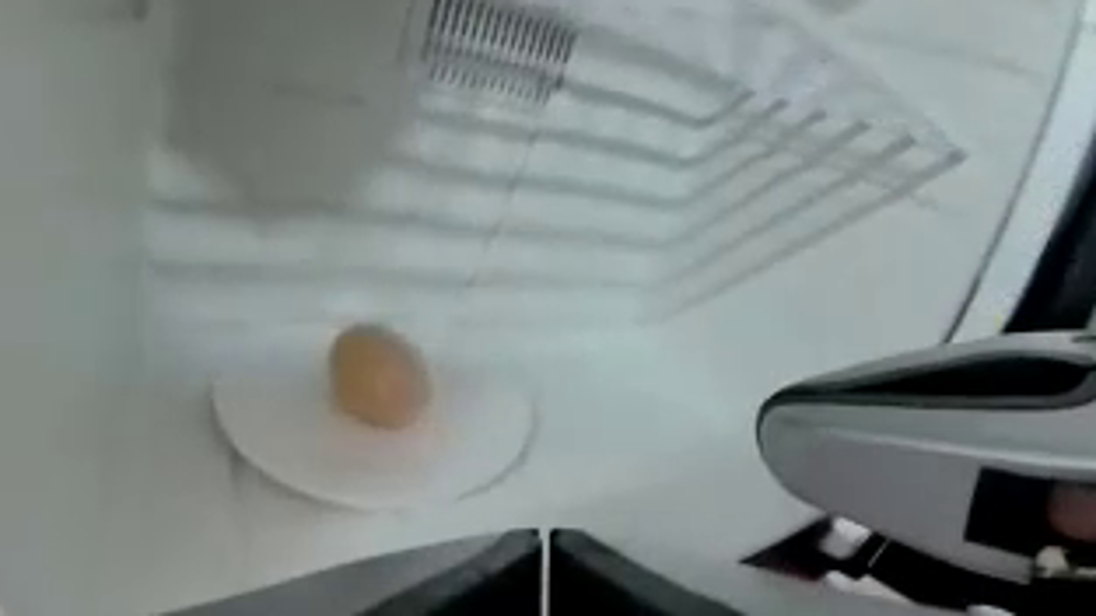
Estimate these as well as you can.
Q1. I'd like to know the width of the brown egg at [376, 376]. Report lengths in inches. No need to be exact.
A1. 2 inches

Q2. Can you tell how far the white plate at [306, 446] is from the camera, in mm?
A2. 215 millimetres

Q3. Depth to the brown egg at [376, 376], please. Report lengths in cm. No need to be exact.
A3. 23 centimetres

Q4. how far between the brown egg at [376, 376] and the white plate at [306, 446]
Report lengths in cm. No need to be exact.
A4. 4 centimetres

